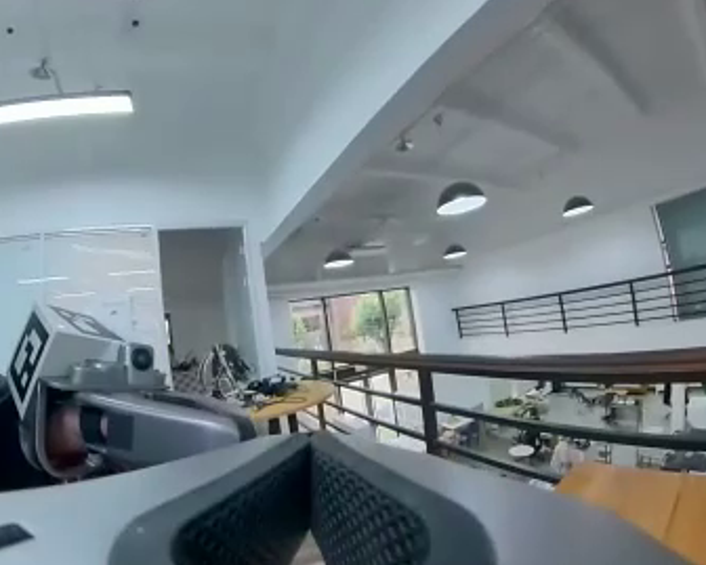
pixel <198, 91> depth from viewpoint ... 2.2 m
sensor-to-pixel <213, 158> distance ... 2.6 m
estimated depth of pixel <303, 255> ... 5.1 m
